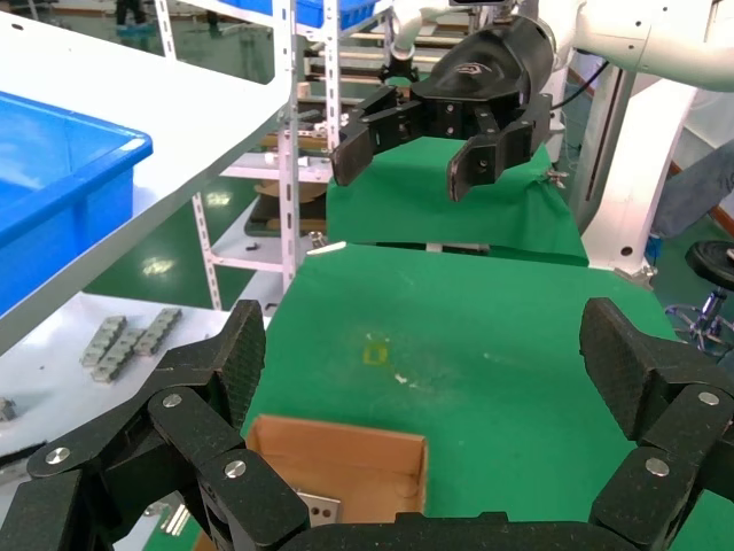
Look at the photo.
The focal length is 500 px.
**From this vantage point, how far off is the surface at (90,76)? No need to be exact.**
657 millimetres

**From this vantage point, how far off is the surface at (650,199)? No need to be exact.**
1797 millimetres

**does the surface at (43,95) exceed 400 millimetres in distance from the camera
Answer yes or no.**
yes

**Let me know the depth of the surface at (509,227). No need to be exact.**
1404 millimetres

